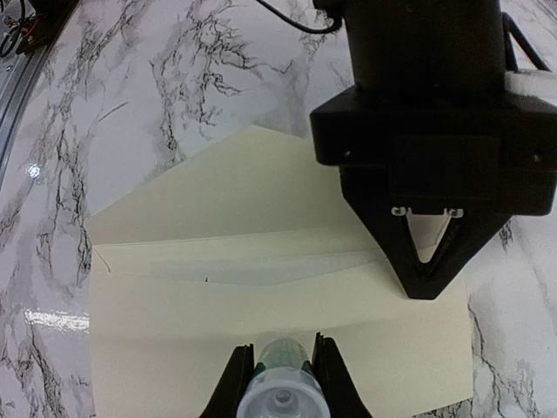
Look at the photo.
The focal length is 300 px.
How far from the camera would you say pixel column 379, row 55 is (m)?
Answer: Depth: 0.077m.
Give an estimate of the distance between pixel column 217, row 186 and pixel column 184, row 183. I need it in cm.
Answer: The distance is about 1.6cm.
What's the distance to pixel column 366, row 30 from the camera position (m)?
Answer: That's 0.076m.
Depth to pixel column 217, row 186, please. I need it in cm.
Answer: It's about 14.5cm away.
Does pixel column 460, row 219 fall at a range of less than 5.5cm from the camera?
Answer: No
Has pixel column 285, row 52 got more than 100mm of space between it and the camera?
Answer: Yes
